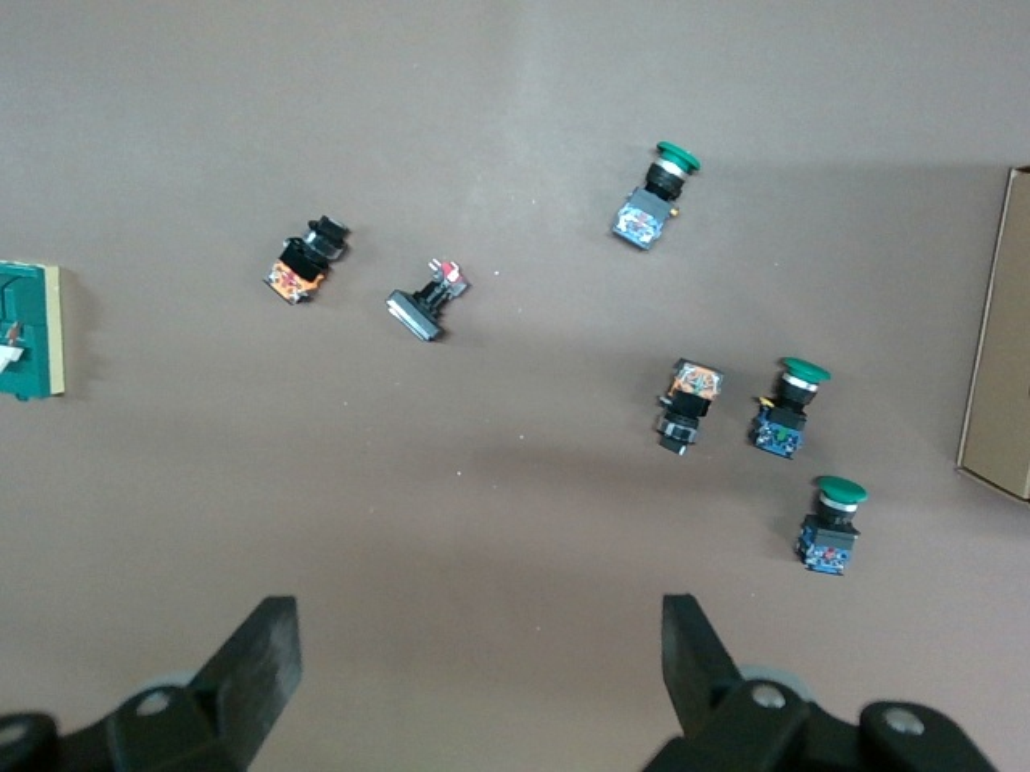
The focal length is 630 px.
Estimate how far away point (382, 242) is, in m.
0.538
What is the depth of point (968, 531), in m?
0.542
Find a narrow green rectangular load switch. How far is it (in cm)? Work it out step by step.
Pixel: (29, 288)
Endpoints: (32, 266), (32, 396)
Size in the image = 396 - 266 = 130 px
Real size ≈ 11.9 cm
Depth = focal length · real size / size in the image = 630 · 11.9 / 130 = 57.7 cm
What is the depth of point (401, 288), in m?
0.544
